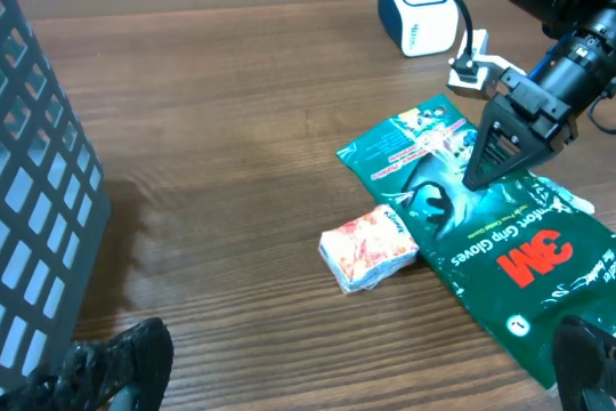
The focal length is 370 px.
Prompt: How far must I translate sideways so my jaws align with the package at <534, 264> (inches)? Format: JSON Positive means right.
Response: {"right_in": 5.8}

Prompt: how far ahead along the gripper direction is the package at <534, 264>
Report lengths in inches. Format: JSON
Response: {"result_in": 7.6}

